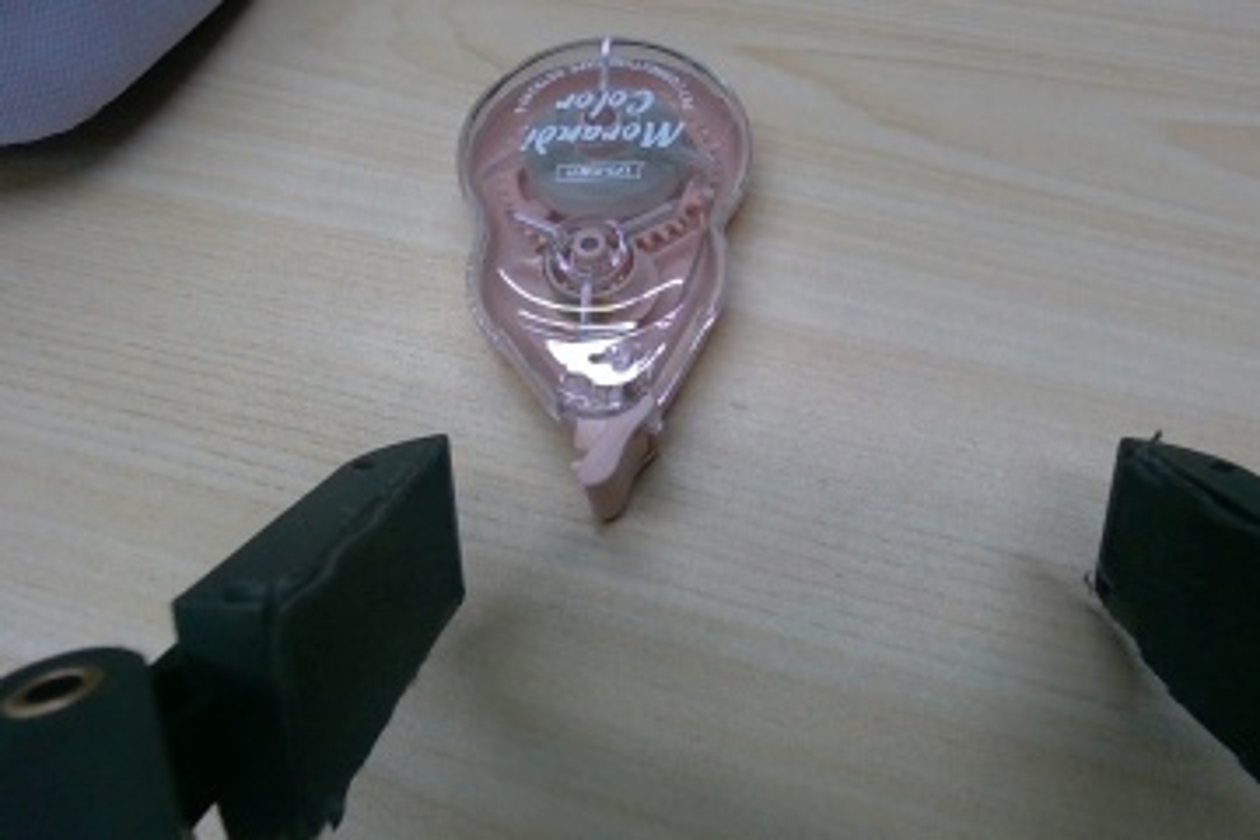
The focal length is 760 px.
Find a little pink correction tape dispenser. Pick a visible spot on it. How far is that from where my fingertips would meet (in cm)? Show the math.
Where the fingertips would meet: at (772, 463), depth ≈ 11.2 cm
Little pink correction tape dispenser: at (603, 155), depth ≈ 12.6 cm
Ahead = object depth - fingertip depth = 12.6 - 11.2 = 1.4 cm
Right of the fingertips ≈ -2.7 cm
Down from the fingertips ≈ -5.0 cm
Straight-line distance = √(ahead² + right² + down²) = √(1.4² + (-2.7)² + (-5.0)²) = 5.9 cm
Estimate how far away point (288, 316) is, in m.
0.131
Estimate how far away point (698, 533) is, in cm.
11.0
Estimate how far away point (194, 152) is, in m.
0.153
